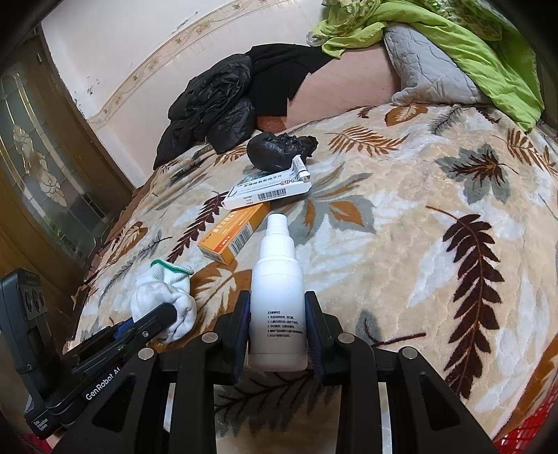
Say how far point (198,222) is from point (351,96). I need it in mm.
547 mm.
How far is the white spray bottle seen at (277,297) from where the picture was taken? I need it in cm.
10.2 cm.
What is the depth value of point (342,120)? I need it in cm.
44.8 cm.
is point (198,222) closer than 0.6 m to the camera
Yes.
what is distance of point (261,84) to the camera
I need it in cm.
53.8 cm.
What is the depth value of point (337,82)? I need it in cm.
48.1 cm.
